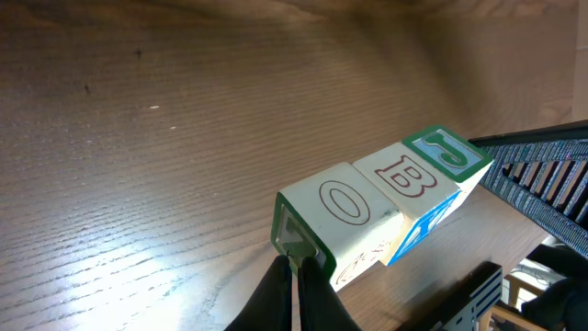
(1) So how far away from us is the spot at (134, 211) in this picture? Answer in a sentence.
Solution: I'd say 20.2 centimeters.
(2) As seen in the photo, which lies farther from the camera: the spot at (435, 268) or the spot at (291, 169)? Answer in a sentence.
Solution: The spot at (435, 268) is farther.
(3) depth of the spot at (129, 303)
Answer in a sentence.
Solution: It's about 20.7 centimeters away.
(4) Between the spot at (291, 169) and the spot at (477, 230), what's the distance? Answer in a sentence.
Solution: I'd say 37.0 centimeters.
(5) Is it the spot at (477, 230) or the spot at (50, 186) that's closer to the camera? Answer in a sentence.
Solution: The spot at (50, 186) is nearer the lens.
